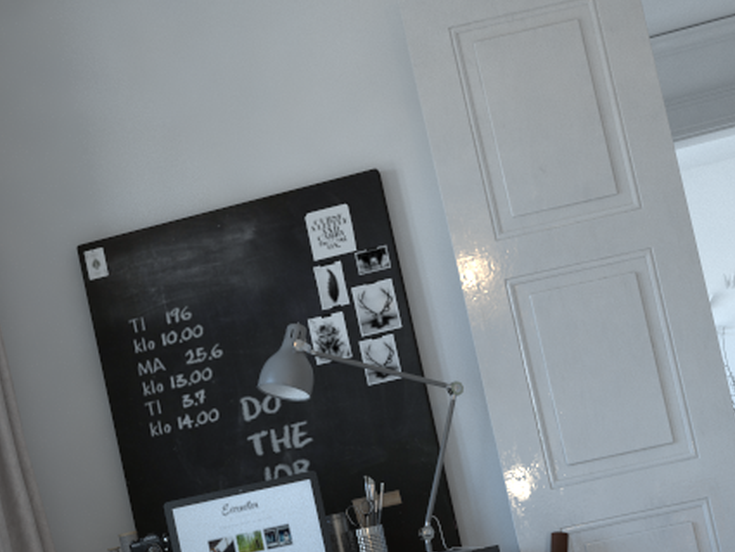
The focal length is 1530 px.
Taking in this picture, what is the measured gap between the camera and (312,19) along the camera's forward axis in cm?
473

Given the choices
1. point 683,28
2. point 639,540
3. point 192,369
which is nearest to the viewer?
point 639,540

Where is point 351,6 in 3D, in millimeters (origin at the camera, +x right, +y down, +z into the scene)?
(-52, -799, 4722)

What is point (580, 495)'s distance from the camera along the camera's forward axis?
4.32 m

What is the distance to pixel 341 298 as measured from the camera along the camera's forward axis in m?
4.56

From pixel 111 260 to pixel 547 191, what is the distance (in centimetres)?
132

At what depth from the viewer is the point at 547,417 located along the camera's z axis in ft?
14.3

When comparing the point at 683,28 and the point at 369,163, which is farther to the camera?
the point at 683,28

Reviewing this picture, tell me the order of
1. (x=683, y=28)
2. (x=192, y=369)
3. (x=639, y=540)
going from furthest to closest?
(x=683, y=28) > (x=192, y=369) > (x=639, y=540)

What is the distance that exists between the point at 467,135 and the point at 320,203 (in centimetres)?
48

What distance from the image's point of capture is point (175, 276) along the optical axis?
464cm

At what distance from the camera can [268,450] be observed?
4.54 metres

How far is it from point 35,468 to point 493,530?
56.2 inches

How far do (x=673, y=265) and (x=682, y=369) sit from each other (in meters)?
0.29

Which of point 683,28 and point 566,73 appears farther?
point 683,28

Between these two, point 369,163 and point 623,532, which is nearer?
point 623,532

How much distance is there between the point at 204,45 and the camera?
4767 millimetres

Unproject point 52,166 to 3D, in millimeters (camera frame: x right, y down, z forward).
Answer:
(-981, -340, 4791)

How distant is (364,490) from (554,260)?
86 cm

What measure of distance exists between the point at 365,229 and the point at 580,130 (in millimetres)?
668

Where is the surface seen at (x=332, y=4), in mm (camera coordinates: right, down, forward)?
(-109, -806, 4727)

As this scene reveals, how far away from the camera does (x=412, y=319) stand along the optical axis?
459 centimetres

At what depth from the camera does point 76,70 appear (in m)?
4.81
